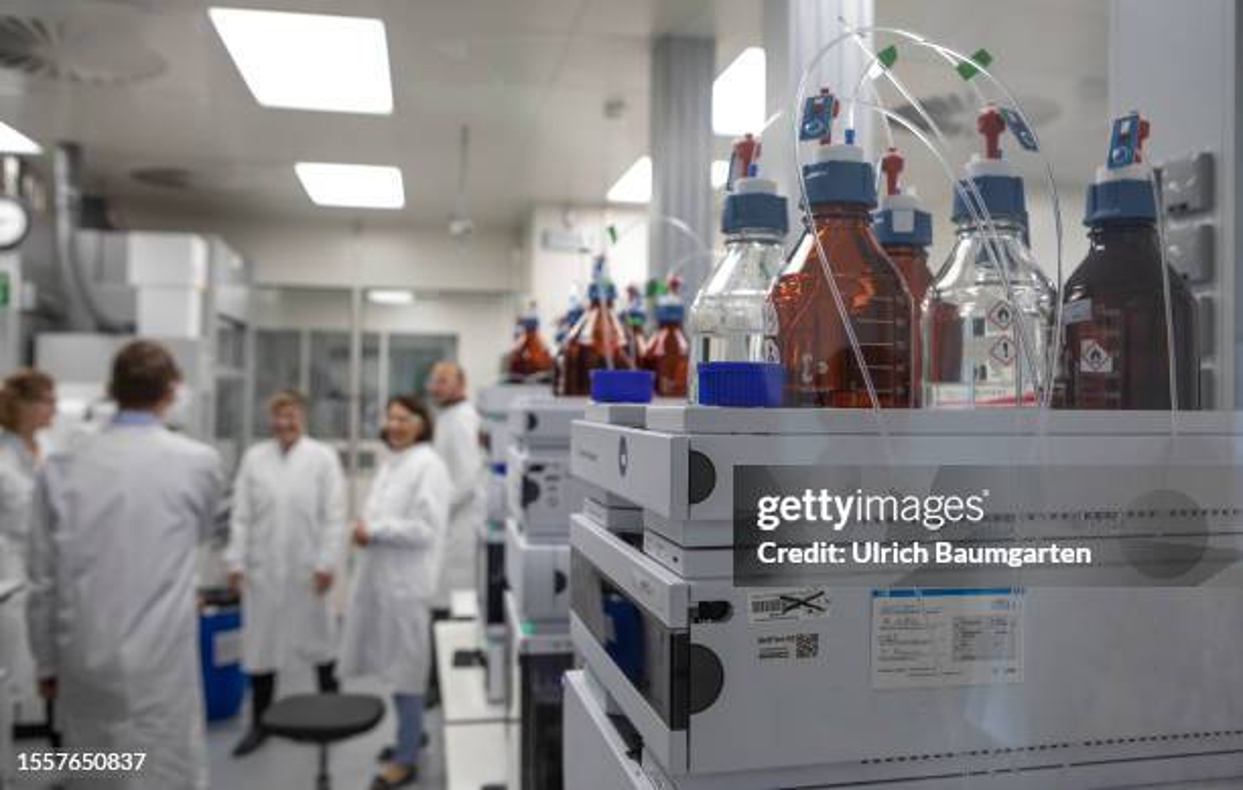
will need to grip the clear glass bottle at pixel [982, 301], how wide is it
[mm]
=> 93 millimetres
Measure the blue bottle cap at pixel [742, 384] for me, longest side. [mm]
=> 54 millimetres
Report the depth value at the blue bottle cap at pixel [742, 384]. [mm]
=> 844 millimetres
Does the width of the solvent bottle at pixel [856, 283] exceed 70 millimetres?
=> Yep
